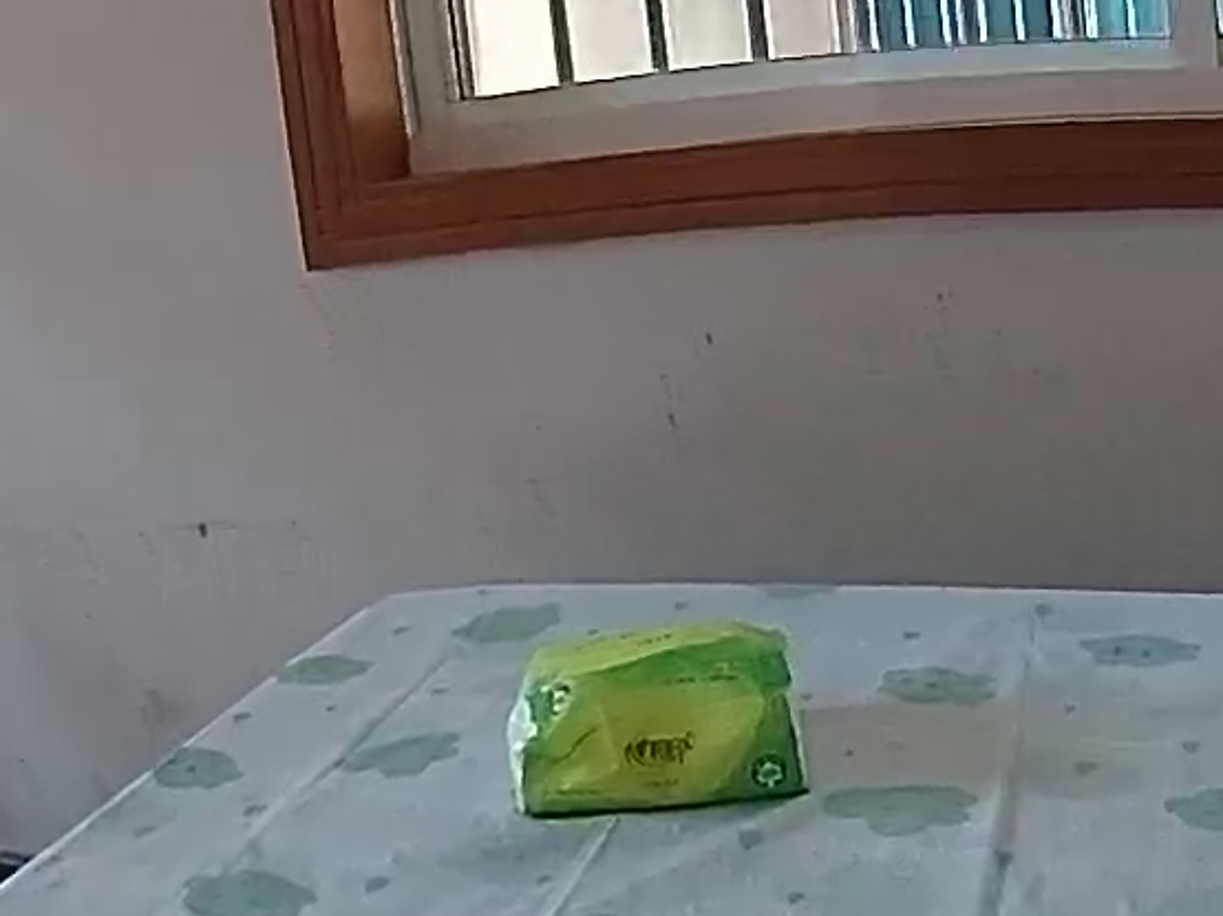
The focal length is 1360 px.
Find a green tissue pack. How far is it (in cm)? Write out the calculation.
Location: (681, 716)
Edge pixels: (512, 733), (788, 704)
Apparent size = sqrt((788 - 512)^2 + (733 - 704)^2) = 278 px
Actual size: about 12.9 cm
Depth = focal length * actual size / apparent size = 1360 * 12.9 / 278 = 63.1 cm
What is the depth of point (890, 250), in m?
1.006
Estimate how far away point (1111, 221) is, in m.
0.942
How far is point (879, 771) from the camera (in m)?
0.642
